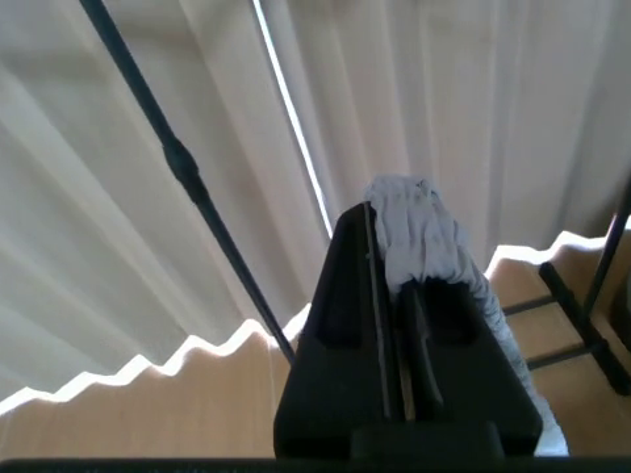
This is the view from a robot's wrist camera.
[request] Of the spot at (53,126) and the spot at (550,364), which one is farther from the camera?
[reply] The spot at (550,364).
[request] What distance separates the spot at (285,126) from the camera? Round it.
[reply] 33 inches.
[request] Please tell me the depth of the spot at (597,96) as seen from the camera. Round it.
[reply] 34 inches.
